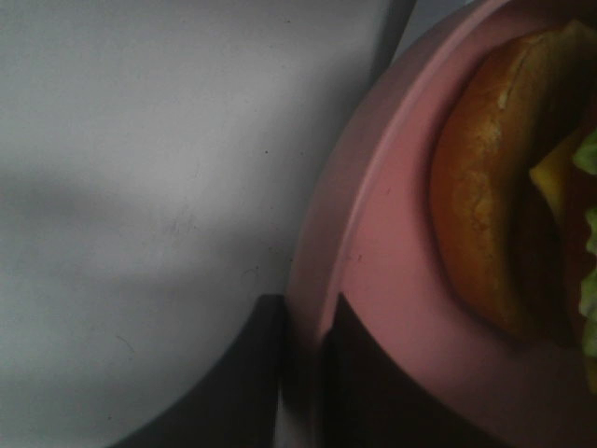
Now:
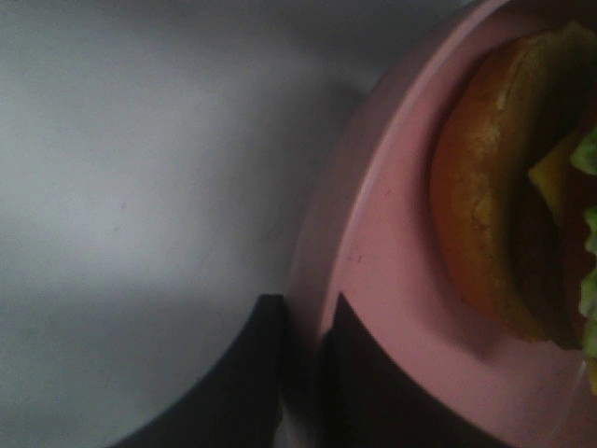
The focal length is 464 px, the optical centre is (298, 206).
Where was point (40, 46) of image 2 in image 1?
out of view
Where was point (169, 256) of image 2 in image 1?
[18, 281]
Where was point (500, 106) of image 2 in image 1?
moved
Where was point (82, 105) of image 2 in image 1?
out of view
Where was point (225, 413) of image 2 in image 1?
on the gripper
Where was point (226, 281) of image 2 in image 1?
[120, 296]
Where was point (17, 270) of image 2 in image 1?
out of view
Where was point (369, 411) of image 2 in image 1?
on the gripper
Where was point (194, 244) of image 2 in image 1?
[54, 258]
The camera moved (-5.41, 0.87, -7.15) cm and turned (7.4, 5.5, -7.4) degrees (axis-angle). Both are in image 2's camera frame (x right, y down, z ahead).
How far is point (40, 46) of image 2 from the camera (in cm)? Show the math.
In image 1: out of view, so can't triangulate
Depth by eye ~ 17.5 cm
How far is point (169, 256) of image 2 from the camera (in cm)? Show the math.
In image 1: (18, 281)
Lens distortion: small
Without the rotation = (18, 281) rotated by (-7.4, -5.5, 7.4) degrees = (-67, 308)
Parallax in x = -67 - 169 = -236 px
Pixels from centre = -67 - 298 = -365 px
Depth = (focal length * move right - pixels from centre * move ahead) / parallax = (464 * (-5.41) - (-365) * (-7.15)) / (-236) = (-2510.24 - 2609.75) / (-236) = -5119.99 / (-236) = 21.7 cm
